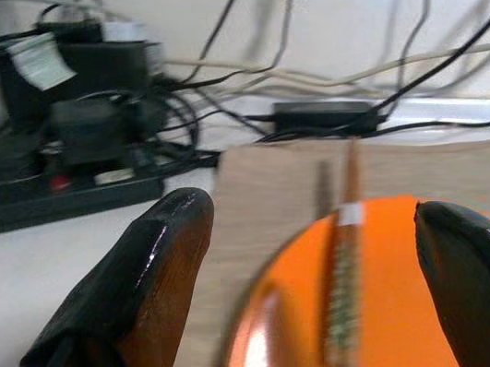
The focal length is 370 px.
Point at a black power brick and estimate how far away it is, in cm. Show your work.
Position in the image: (299, 114)
Opposite edges: (270, 118), (385, 118)
Span in the image = 385 - 270 = 115 px
Physical span ≈ 15.0 cm
Depth = focal length · physical span / span in the image = 370 · 15.0 / 115 = 48.3 cm
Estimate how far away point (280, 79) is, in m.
0.514
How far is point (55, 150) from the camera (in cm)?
29.4
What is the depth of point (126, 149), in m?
0.328
